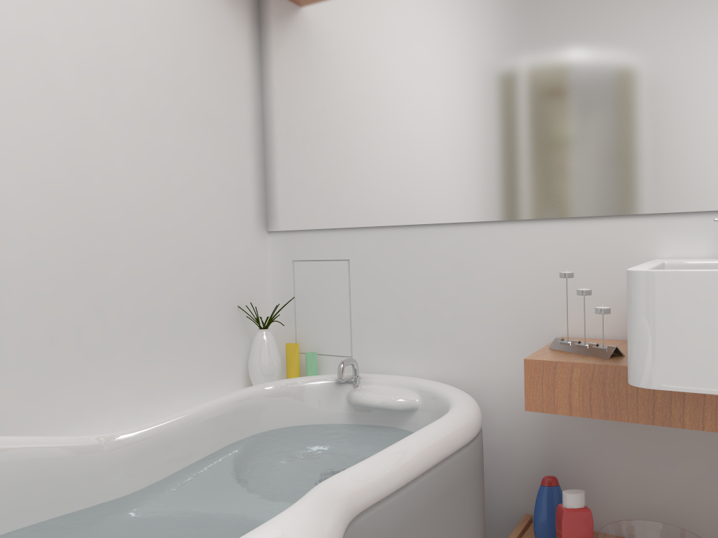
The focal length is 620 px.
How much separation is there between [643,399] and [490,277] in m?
0.62

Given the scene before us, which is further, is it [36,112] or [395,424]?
[395,424]

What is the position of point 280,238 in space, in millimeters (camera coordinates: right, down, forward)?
(-282, -110, 2244)

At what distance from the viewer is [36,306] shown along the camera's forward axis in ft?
4.96

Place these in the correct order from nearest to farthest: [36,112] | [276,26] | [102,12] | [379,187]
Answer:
[36,112]
[102,12]
[379,187]
[276,26]

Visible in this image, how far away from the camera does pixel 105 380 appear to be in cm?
168

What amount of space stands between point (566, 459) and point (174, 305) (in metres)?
1.23

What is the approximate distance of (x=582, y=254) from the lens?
5.61ft

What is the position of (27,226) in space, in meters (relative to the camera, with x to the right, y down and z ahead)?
(-0.80, -0.10, 1.49)

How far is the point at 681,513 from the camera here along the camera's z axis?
1616 millimetres

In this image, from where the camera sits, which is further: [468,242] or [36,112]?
[468,242]

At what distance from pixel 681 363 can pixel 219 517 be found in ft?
3.11

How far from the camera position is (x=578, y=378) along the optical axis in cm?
138

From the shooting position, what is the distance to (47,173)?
60.5 inches

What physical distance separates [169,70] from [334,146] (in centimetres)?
57

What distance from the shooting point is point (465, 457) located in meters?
1.45

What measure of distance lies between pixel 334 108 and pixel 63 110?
33.5 inches

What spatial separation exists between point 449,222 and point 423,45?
1.81 feet

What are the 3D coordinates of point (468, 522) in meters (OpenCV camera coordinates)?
(0.26, 0.60, 1.46)

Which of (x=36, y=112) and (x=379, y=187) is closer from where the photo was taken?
(x=36, y=112)

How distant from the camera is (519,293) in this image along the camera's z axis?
1.81m

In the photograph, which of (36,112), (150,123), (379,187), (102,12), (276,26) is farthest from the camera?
(276,26)

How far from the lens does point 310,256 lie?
2.18 metres
